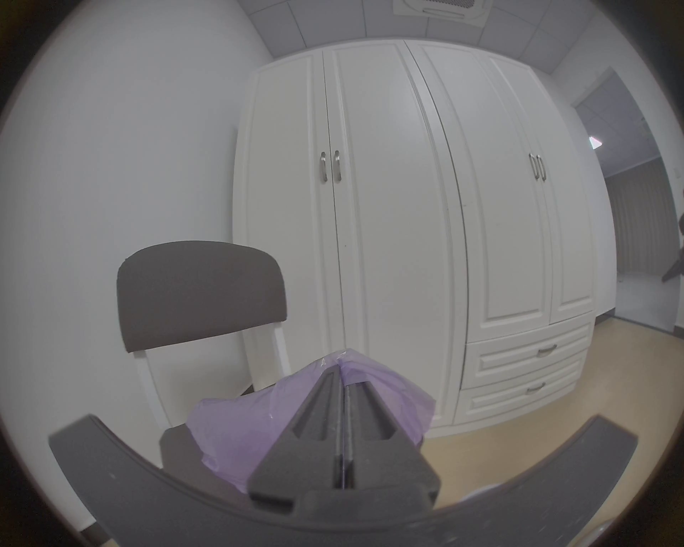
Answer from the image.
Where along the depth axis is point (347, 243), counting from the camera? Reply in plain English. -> The distance between the lens and point (347, 243) is 55.3cm.
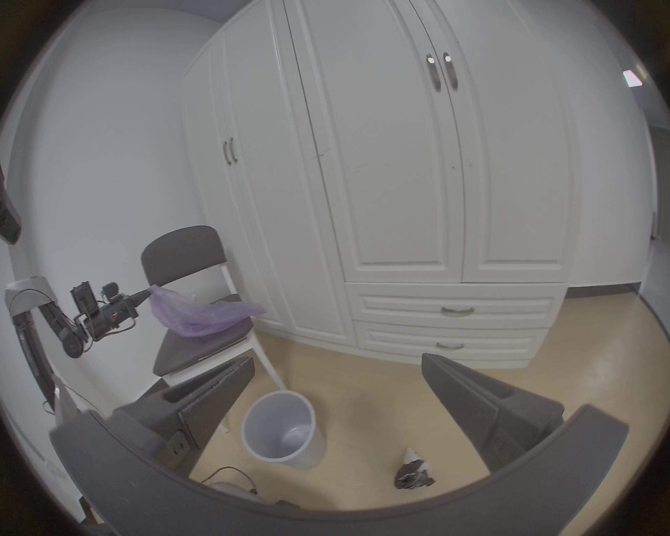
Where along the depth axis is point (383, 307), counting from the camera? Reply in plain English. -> The distance between the lens and point (383, 307) is 64.4cm.
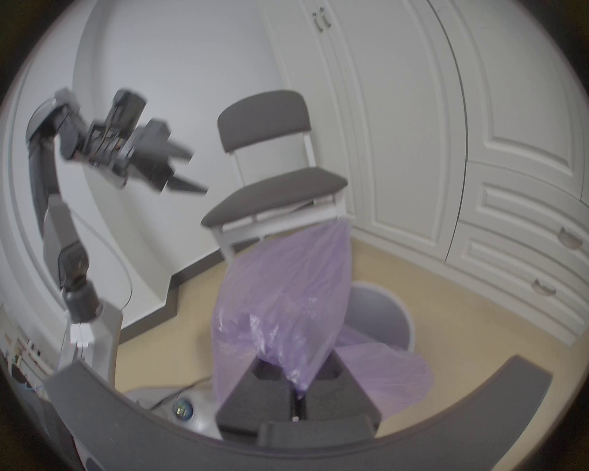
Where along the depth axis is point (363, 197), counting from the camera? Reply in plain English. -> The distance between the lens and point (363, 197) is 67.4cm.
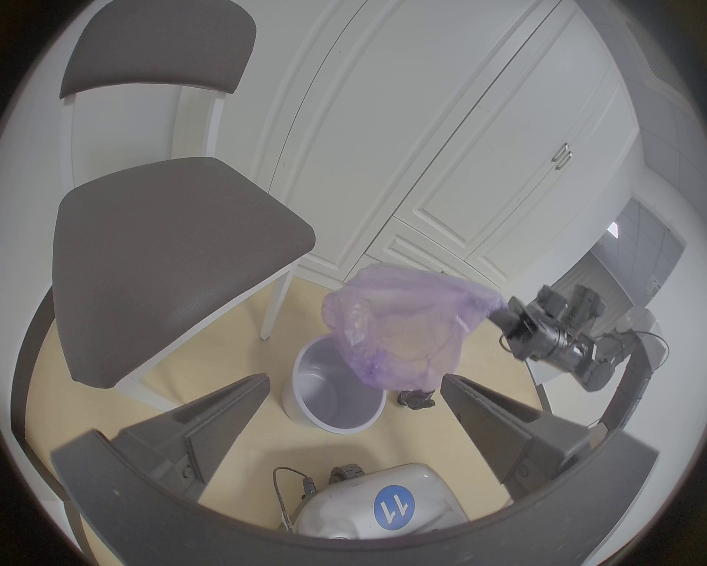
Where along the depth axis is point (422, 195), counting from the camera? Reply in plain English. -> The distance between the lens and point (422, 195) is 56.0cm.
